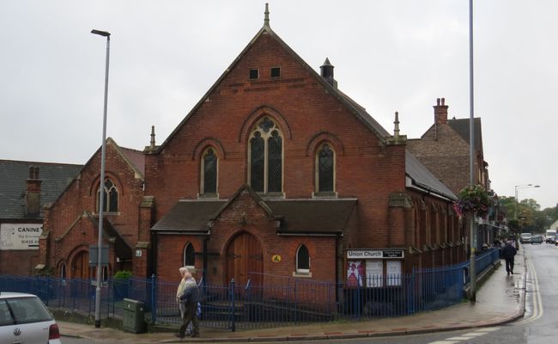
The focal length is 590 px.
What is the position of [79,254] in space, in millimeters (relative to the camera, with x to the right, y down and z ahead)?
(-9526, 3913, 28297)

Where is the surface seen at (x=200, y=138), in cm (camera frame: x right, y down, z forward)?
(-337, -146, 2547)

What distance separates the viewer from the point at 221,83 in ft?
82.9

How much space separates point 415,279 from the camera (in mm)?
19500

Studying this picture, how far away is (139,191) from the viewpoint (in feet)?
95.6

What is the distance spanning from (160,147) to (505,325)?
16.0 metres

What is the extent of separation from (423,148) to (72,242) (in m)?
32.7

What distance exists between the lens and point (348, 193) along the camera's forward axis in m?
22.7

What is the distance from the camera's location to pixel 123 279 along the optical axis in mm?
22750

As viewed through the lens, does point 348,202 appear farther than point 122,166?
No

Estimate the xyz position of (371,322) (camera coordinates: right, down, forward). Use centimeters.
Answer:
(277, 449, 1778)

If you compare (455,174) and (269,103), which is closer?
(269,103)

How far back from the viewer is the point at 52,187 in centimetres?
3872

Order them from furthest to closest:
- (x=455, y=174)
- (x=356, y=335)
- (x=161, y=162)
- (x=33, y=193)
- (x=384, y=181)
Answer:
1. (x=455, y=174)
2. (x=33, y=193)
3. (x=161, y=162)
4. (x=384, y=181)
5. (x=356, y=335)

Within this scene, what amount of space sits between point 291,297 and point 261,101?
26.7ft

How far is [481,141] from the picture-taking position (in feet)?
198

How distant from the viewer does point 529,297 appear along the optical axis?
22828mm

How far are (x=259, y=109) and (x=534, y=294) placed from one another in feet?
44.0

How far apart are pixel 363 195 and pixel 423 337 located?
8.01 meters

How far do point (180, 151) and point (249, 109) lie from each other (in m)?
3.75

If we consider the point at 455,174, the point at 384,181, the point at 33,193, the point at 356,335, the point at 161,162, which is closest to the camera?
the point at 356,335

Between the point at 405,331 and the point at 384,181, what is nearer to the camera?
the point at 405,331

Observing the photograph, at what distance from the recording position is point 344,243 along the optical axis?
816 inches
